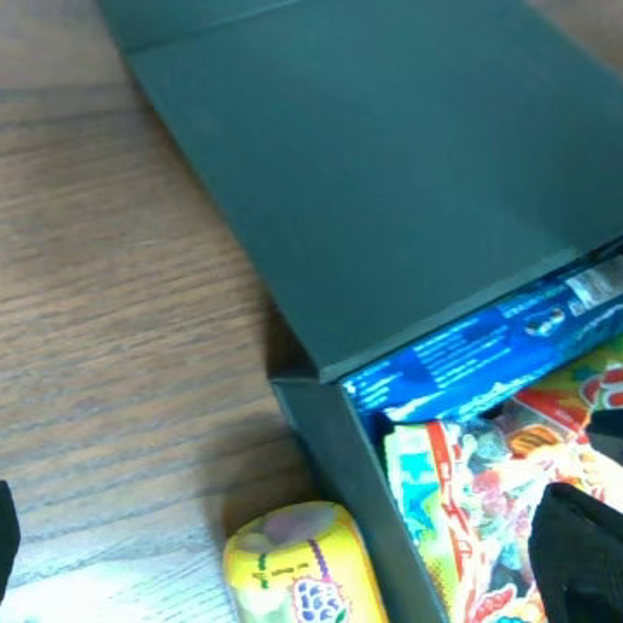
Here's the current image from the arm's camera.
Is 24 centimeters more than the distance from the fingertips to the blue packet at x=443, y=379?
Yes.

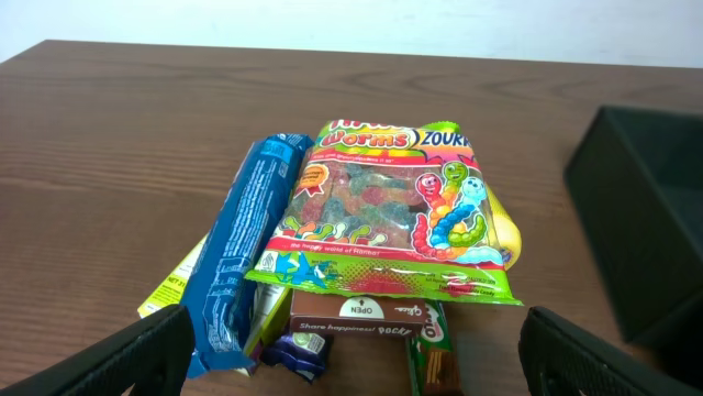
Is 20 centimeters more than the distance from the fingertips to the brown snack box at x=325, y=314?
Yes.

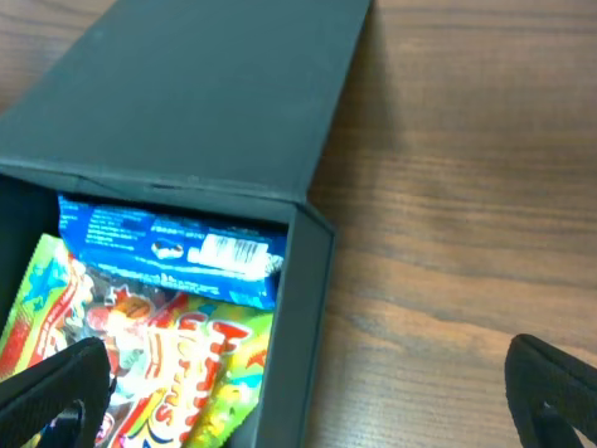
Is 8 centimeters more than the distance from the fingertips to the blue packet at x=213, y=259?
No.

